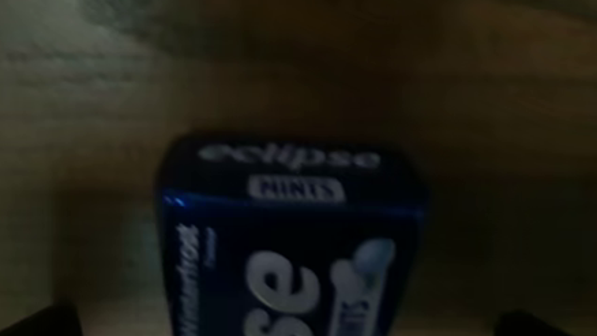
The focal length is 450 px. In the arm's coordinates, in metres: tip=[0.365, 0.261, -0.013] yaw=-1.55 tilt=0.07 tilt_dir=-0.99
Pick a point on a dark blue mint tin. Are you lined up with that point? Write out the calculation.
Dark blue mint tin: at (292, 291)
Going straight down, the gripper lands at: (291, 309)
Error right in the image ≈ -0.002 m
Error up in the image ≈ 0.026 m
Image right, in the arm's axes = (cos(yaw), sin(yaw)) = (cos(-1.55), sin(-1.55)) = (0.021, -1.000)
Image up, in the arm's axes = (-sin(yaw), cos(yaw)) = (1.000, 0.021)
Move = error right × image right + error up × image up = -0.002 × (0.021, -1.000) + 0.026 × (1.000, 0.021) = (0.026, 0.003) m
Goal = tip + move = (0.365, 0.261) + (0.026, 0.003) = (0.391, 0.264) m
Length of the move = √(0.026² + 0.003²) = 0.026 m
Lined up (within 0.02 m)? 0.026 ≥ 0.02, so no
